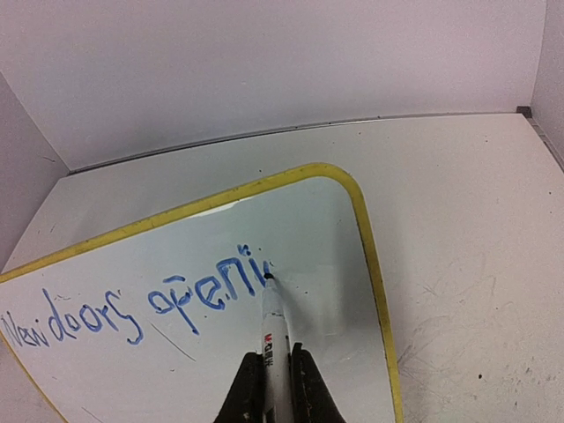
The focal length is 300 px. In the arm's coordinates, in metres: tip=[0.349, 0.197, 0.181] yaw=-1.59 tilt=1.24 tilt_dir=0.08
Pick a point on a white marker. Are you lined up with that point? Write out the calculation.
White marker: pixel (275, 330)
Where the gripper would land, going straight down: (336, 414)
Error right in the image ≈ -0.001 m
Error up in the image ≈ 0.012 m
Image right, in the arm's axes = (cos(yaw), sin(yaw)) = (cos(-1.59), sin(-1.59)) = (-0.019, -1.000)
Image up, in the arm's axes = (-sin(yaw), cos(yaw)) = (1.000, -0.019)
Move = error right × image right + error up × image up = -0.001 × (-0.019, -1.000) + 0.012 × (1.000, -0.019) = (0.012, 0.001) m
Goal = tip + move = (0.349, 0.197) + (0.012, 0.001) = (0.361, 0.198) m
Distance to move = √(0.012² + 0.001²) = 0.012 m
Lined up (within 0.02 m)? 0.012 < 0.02, so yes
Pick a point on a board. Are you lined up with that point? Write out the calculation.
Board: pixel (326, 221)
Where the gripper would land, going straight down: (336, 414)
Error right in the image ≈ 0.021 m (measured parallel to the ground, though from here the point appears left of the landing spot)
Error up in the image ≈ 0.062 m
Image right, in the arm's axes = (cos(yaw), sin(yaw)) = (cos(-1.59), sin(-1.59)) = (-0.019, -1.000)
Image up, in the arm's axes = (-sin(yaw), cos(yaw)) = (1.000, -0.019)
Move = error right × image right + error up × image up = 0.021 × (-0.019, -1.000) + 0.062 × (1.000, -0.019) = (0.062, -0.022) m
Goal = tip + move = (0.349, 0.197) + (0.062, -0.022) = (0.411, 0.175) m
Distance to move = √(0.062² + (-0.022)²) = 0.066 m
Lined up (within 0.02 m)? 0.066 ≥ 0.02, so no
